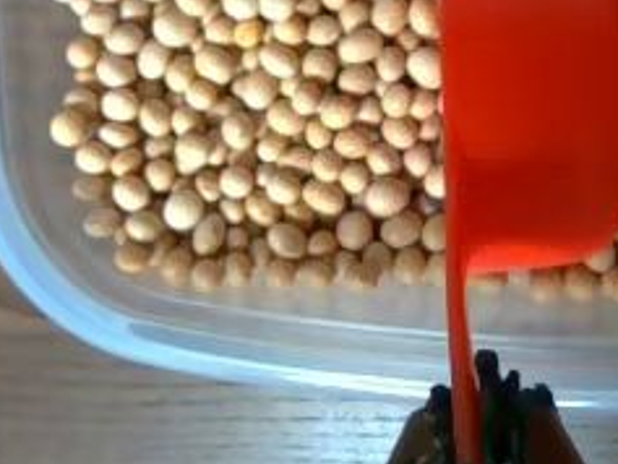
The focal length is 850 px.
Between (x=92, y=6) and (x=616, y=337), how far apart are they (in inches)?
4.44

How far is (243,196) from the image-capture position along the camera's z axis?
16.5cm

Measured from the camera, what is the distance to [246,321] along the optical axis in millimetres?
157

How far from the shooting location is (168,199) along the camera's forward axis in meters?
0.169

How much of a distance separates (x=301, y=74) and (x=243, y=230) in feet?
0.105

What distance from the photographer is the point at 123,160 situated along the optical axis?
0.549 feet

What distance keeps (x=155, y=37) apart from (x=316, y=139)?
1.44 inches

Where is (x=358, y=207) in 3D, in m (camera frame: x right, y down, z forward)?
(0.010, -0.005, 0.161)

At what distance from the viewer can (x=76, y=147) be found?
169 millimetres

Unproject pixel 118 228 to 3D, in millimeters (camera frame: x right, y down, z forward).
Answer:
(-35, -1, 169)

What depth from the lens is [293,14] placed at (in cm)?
15.8

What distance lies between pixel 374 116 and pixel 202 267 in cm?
4.3

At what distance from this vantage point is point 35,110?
16.4 centimetres

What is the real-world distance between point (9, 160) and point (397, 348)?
77mm

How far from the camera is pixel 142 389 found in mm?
250

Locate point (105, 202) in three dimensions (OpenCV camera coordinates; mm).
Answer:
(-37, -6, 170)

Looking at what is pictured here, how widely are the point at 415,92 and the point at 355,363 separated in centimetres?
5.0

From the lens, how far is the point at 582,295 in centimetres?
14.3
